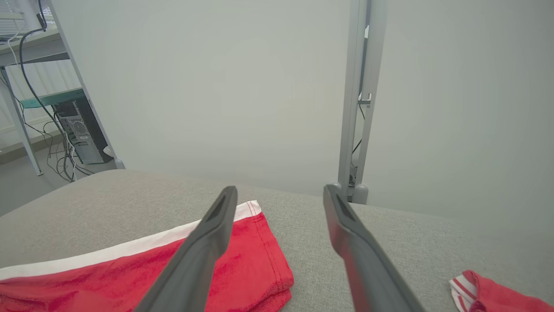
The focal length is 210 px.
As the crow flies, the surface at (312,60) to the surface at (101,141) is 144.1 cm.
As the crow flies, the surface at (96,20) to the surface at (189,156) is 51.4 cm.
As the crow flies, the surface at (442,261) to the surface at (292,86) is 49.2 cm.
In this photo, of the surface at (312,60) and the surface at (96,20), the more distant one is the surface at (96,20).
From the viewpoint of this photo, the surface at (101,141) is 132.4 cm away.
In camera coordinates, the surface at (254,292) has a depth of 20.7 cm.
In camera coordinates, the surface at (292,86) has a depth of 57.1 cm.
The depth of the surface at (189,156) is 81.5 cm.
